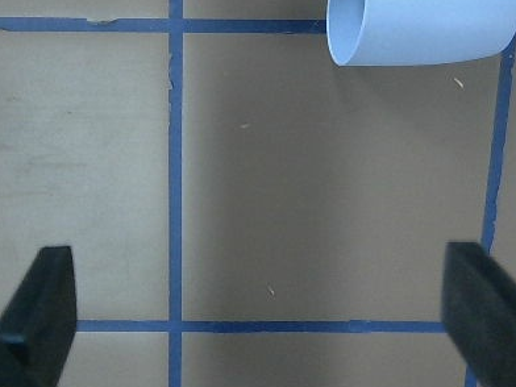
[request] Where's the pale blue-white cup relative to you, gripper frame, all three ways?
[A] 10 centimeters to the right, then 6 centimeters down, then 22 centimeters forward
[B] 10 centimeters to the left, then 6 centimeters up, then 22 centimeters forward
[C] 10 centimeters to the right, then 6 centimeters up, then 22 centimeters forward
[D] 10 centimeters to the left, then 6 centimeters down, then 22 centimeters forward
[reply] [C]
